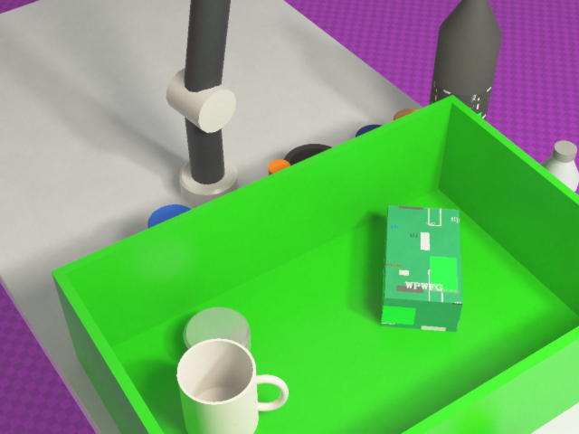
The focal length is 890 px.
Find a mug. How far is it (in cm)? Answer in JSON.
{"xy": [223, 382], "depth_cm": 110.6}
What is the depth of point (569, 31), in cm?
277.6
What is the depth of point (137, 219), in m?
1.33
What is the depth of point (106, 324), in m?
1.13
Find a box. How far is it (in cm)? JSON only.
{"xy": [422, 268], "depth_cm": 117.1}
